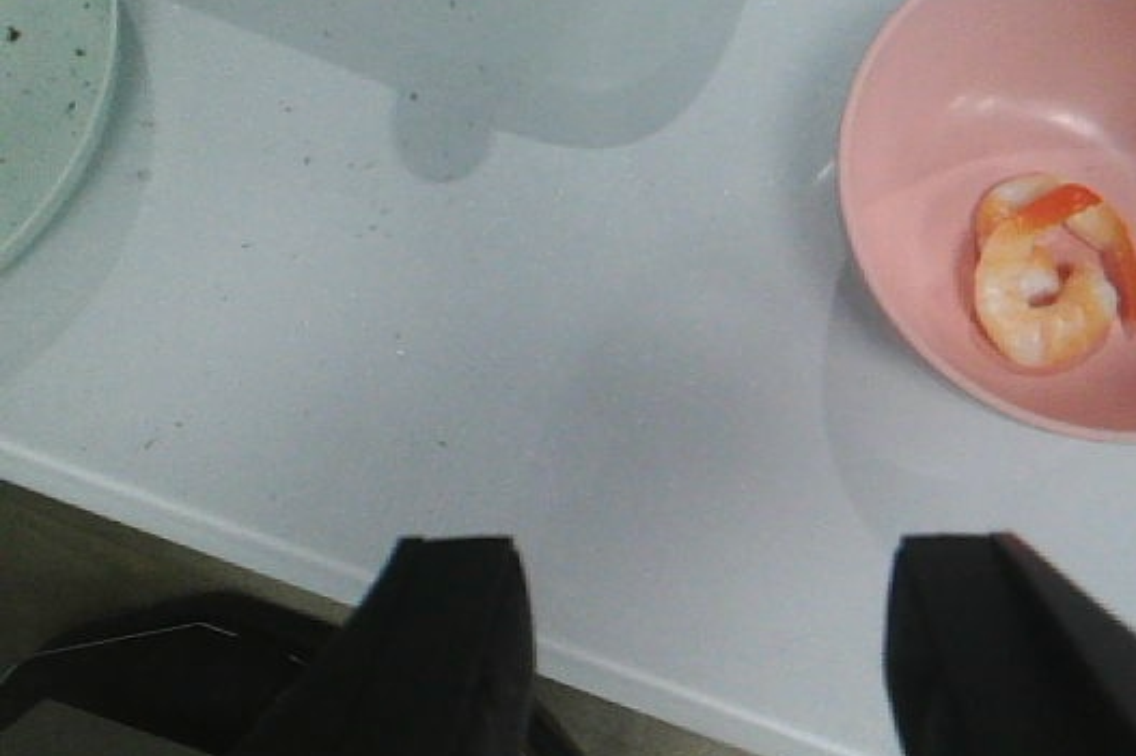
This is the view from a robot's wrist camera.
the shrimp at (1046,313) width, estimated (mm): 50
